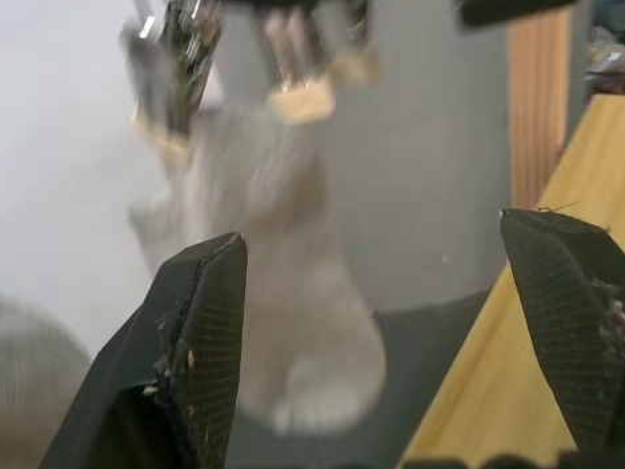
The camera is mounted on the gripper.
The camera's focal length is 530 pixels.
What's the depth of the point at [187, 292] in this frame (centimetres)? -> ~8 centimetres
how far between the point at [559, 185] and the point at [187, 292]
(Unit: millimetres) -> ~389 millimetres
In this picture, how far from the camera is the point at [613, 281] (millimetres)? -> ~69 millimetres
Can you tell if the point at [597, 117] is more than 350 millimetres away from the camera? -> yes
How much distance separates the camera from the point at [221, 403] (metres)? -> ~0.08 metres
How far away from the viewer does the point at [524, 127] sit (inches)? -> ~18 inches
